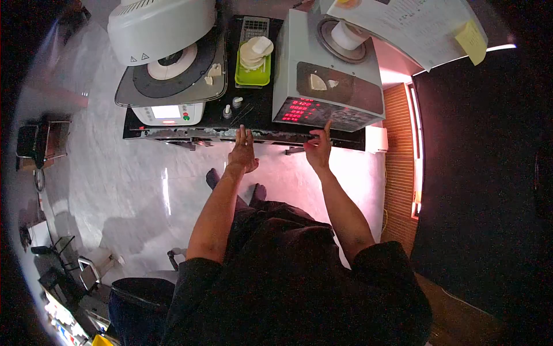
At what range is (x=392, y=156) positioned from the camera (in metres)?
1.474

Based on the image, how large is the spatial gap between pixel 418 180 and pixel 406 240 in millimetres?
548

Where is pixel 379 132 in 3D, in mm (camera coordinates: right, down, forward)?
(979, -440, 1444)

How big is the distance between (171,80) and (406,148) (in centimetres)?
174.4

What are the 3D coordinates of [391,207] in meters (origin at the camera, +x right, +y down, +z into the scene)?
(1.148, 0.287, 1.495)

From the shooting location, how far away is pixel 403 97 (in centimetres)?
118.8

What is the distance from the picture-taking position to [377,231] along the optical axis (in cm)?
159.1

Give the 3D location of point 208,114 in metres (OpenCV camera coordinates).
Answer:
(-0.238, -0.225, 0.551)

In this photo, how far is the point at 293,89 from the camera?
38.7 centimetres

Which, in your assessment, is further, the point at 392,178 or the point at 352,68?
the point at 392,178

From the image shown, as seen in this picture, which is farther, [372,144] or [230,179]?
[372,144]

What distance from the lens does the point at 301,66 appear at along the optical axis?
373mm

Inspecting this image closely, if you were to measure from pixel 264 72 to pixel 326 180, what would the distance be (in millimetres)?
375

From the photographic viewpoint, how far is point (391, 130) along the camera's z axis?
1.415 m

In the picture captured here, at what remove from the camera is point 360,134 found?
65.8 centimetres

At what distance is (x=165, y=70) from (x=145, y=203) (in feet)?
3.794

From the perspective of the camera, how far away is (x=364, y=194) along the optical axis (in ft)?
5.105

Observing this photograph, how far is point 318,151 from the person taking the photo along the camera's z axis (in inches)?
20.34

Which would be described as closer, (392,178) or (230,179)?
(230,179)

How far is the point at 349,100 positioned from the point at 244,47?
0.333 metres

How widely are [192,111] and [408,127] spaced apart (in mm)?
1646
